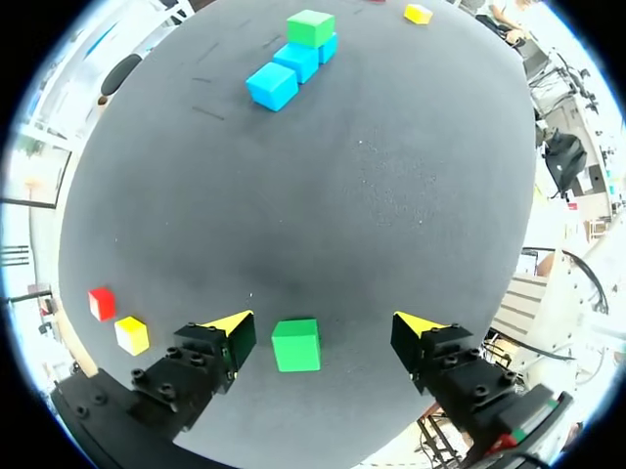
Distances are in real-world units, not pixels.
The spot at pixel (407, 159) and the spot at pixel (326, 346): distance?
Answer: 17.1 centimeters
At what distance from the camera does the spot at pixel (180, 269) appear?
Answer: 15.1 centimeters
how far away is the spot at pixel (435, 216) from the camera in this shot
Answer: 15.6 centimeters
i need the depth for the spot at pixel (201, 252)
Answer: 15.2 centimeters
